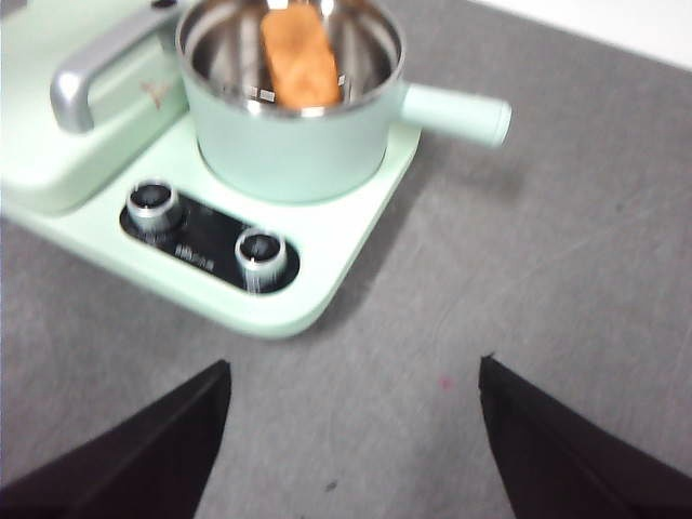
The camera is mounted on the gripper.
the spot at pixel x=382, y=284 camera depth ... 40 centimetres.
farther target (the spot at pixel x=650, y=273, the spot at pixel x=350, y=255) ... The spot at pixel x=650, y=273.
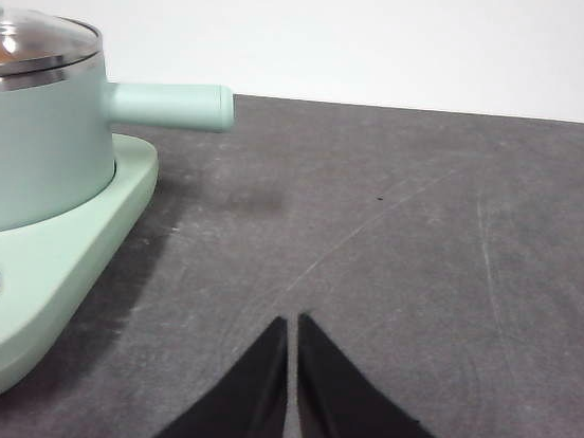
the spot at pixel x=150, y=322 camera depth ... 30 centimetres.
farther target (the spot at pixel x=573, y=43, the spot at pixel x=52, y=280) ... The spot at pixel x=573, y=43.
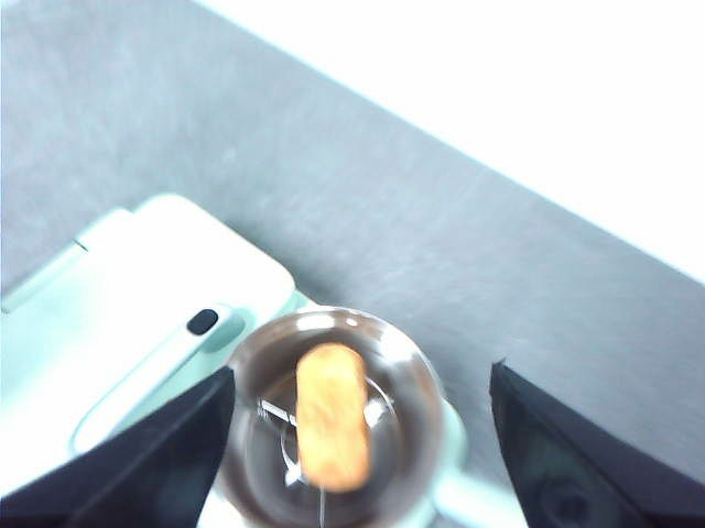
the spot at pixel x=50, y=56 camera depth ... 66 centimetres.
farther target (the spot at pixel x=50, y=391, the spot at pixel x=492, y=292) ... The spot at pixel x=492, y=292.
